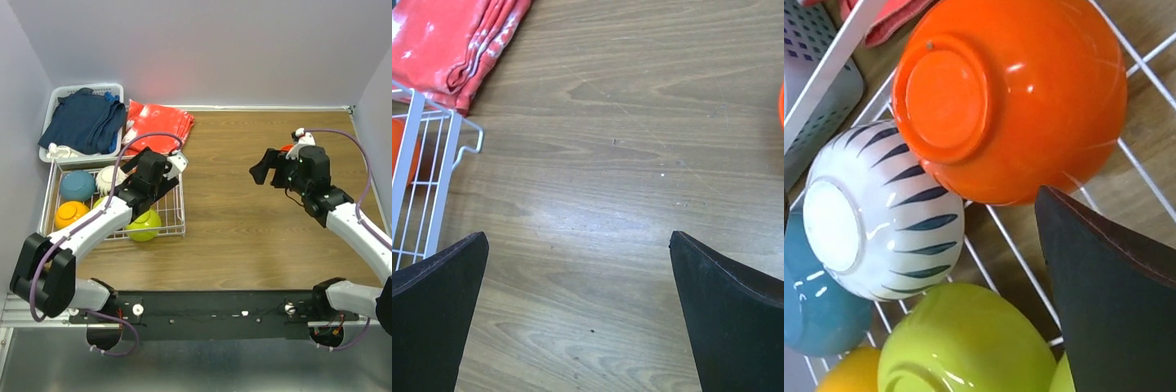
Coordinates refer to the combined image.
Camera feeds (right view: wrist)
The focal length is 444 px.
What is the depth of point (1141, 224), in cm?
23.1
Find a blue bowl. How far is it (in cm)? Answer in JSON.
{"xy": [809, 309], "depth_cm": 30.0}
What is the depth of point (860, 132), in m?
0.26
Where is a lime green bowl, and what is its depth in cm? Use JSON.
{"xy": [966, 349], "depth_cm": 21.6}
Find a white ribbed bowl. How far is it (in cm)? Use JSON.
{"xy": [880, 213], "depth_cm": 23.0}
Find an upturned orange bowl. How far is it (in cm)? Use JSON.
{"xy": [1016, 88], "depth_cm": 16.6}
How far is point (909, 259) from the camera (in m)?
0.23
